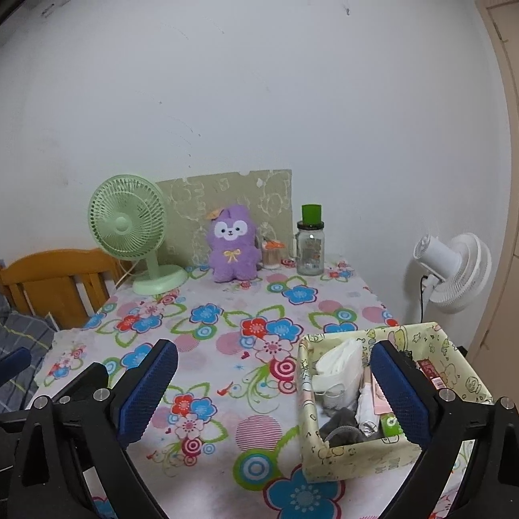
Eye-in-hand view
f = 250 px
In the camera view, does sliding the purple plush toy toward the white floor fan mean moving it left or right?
right
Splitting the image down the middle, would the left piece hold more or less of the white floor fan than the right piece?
less
